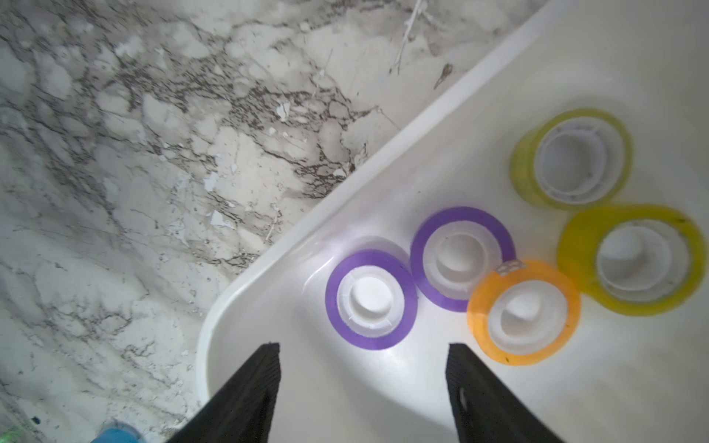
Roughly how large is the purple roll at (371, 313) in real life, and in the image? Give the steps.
True span: about 5.6 cm
Edge pixels: (371, 249), (371, 349)
Apparent span = 349 - 249 = 100 px
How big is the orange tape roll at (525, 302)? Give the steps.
True span: about 5.2 cm
Edge pixels: (479, 344), (568, 278)
Apparent span = sqrt((568 - 479)^2 + (344 - 278)^2) = 111 px
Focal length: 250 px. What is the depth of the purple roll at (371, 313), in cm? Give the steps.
Depth = focal length * true span / apparent span = 250 * 5.6 / 100 = 14.0 cm
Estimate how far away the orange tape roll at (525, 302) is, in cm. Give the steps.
Depth = focal length * true span / apparent span = 250 * 5.2 / 111 = 11.7 cm
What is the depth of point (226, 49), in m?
0.145
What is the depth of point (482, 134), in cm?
12.9
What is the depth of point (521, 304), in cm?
13.0
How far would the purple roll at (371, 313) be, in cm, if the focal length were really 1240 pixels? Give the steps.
Depth = focal length * true span / apparent span = 1240 * 5.6 / 100 = 69.4 cm
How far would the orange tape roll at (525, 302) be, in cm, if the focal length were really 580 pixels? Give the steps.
Depth = focal length * true span / apparent span = 580 * 5.2 / 111 = 27.2 cm
